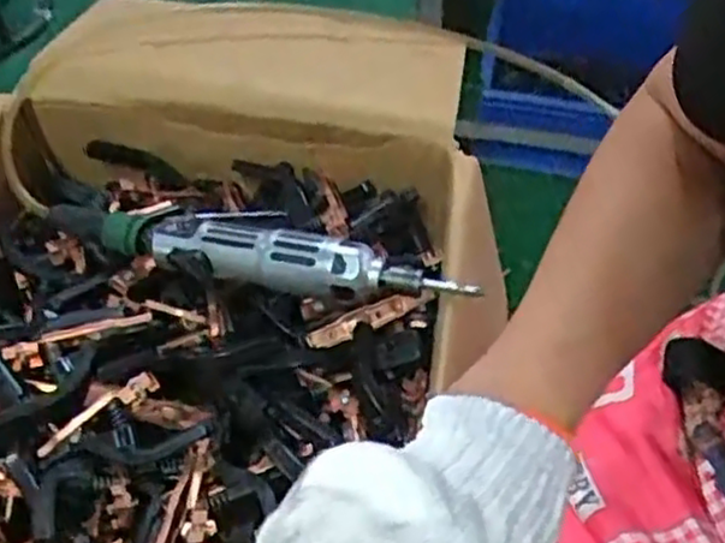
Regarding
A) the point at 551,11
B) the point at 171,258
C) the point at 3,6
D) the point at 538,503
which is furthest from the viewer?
the point at 3,6

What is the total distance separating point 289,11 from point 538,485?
51.2cm

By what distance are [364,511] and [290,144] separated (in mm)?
415

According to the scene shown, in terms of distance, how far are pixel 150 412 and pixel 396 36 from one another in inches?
14.71

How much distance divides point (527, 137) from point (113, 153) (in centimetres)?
33.8

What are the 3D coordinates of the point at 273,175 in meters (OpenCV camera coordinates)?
(-0.070, -0.075, 0.638)

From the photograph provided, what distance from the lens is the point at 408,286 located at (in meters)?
0.51

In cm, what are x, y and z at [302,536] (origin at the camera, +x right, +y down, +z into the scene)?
(-1.9, 8.6, 26.4)

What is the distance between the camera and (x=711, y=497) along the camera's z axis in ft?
1.32

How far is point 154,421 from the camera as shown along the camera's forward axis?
1.740 ft

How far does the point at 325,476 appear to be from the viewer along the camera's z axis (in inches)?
11.34

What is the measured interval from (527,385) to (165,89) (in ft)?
1.37

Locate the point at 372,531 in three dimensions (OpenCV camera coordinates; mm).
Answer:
(3, 80, 251)

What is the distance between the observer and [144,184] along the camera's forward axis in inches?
24.90

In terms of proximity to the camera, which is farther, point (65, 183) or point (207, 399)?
point (65, 183)

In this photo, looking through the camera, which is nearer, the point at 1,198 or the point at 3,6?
the point at 1,198

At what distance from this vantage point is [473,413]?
11.49 inches

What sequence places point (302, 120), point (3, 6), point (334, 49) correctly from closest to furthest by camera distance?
1. point (302, 120)
2. point (334, 49)
3. point (3, 6)

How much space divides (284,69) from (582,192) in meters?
0.36

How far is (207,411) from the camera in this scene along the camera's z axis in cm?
54.3

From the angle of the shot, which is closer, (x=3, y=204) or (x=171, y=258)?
(x=171, y=258)

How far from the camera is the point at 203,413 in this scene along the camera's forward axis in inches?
21.34

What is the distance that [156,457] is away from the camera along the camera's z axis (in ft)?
1.63
